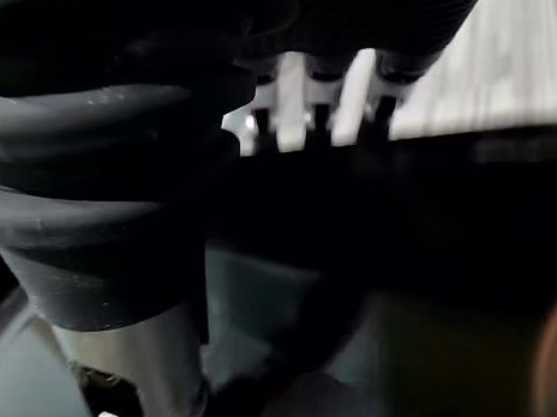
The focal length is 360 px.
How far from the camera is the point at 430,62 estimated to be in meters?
0.133

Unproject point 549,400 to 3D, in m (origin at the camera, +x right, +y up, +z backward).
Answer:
(0.092, -0.065, -0.128)

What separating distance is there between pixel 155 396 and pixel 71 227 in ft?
0.203

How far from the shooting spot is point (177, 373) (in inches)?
3.85

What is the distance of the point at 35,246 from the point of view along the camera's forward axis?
0.060m

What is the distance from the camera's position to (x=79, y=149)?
0.154ft

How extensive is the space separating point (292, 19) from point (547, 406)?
0.148m

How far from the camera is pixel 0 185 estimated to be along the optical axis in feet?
0.194

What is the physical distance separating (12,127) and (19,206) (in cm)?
1.5

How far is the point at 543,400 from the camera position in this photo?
5.07 inches

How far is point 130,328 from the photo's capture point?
7.8cm

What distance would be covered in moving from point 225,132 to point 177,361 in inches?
2.42

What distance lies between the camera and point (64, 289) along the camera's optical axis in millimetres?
67

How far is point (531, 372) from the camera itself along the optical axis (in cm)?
13.7

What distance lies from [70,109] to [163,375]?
0.240 feet

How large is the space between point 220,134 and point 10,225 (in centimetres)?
3.9

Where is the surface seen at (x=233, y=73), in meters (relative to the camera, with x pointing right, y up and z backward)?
(-0.008, 0.023, -0.062)

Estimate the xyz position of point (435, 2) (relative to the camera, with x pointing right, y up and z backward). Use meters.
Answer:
(0.038, 0.051, -0.089)
